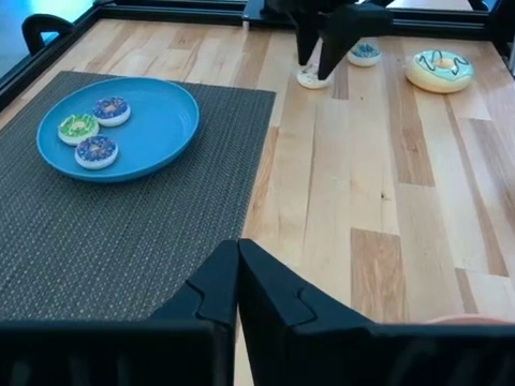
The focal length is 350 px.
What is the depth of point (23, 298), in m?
0.306
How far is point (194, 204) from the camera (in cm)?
37.1
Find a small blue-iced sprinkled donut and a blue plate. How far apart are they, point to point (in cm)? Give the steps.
Small blue-iced sprinkled donut: at (96, 151), depth ≈ 40.2 cm
Blue plate: at (153, 135), depth ≈ 43.7 cm
Offset across the image ≈ 6.6 cm
Depth offset = 43.7 - 40.2 = 3.5 cm
Straight-line distance = √(offset across the image² + depth offset²) = √(6.6² + 3.5²) = 7.5 cm
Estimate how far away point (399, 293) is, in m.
0.298
